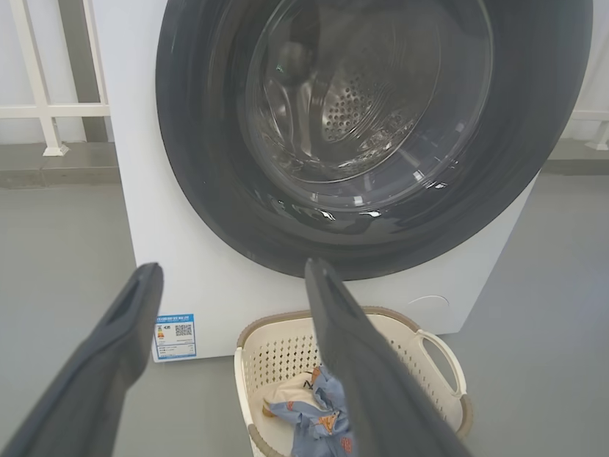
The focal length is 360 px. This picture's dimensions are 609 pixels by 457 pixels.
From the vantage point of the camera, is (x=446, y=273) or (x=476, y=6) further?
(x=446, y=273)

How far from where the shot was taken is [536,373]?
2.321 ft

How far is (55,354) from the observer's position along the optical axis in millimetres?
576

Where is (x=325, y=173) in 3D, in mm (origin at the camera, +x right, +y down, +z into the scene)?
(28, -76, 516)

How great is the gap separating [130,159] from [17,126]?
101.9 centimetres

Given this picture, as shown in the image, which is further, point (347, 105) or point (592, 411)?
point (592, 411)

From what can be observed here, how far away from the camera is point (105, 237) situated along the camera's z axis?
87.7 cm

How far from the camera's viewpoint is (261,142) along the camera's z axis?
0.44 metres

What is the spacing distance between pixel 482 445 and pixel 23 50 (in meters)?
1.34

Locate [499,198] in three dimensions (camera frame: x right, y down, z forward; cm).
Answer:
(24.8, -4.0, 50.8)

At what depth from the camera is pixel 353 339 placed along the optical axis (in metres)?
0.08

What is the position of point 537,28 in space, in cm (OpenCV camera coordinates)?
(24.6, -21.3, 40.6)

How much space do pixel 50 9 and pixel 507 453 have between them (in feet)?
4.50

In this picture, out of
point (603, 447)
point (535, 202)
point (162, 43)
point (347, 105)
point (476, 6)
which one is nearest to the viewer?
point (162, 43)

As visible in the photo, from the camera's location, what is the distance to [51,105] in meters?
0.97

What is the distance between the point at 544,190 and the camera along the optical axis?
1412 millimetres

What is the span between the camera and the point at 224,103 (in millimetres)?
375

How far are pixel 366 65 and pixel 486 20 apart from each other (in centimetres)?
13.1

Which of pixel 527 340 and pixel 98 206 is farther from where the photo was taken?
pixel 98 206

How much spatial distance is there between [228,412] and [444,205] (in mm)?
435

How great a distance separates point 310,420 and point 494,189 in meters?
0.39

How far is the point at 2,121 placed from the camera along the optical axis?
1.01 m

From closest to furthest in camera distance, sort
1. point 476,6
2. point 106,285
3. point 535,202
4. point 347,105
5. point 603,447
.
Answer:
point 476,6 < point 347,105 < point 603,447 < point 106,285 < point 535,202
